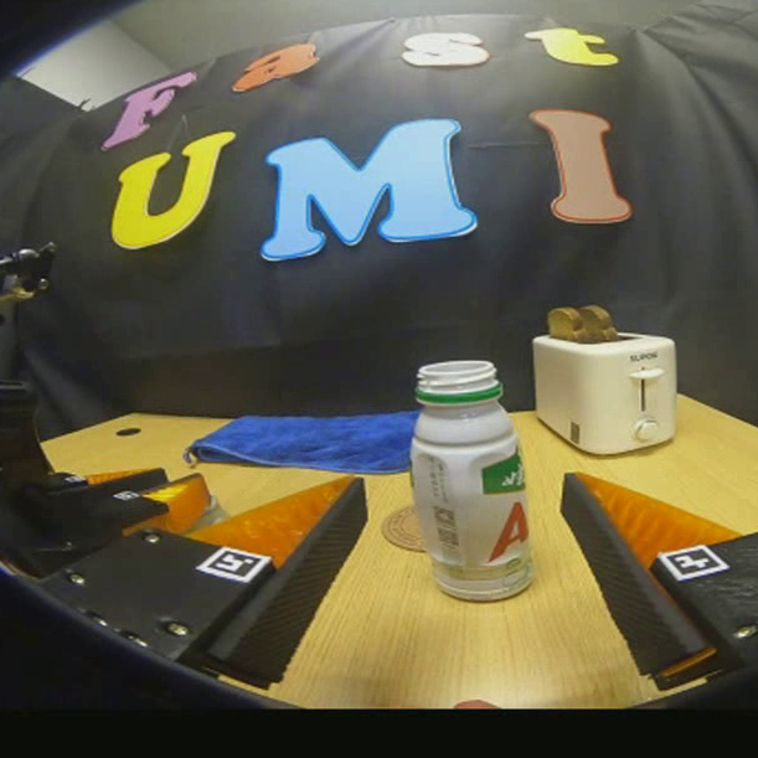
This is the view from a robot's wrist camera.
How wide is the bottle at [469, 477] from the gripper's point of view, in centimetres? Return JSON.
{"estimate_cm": 6.0}

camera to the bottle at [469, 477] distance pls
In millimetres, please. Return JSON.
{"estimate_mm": 195}

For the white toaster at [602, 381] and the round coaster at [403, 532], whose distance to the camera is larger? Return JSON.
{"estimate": "white toaster"}

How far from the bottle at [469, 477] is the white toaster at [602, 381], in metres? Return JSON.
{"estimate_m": 0.260}

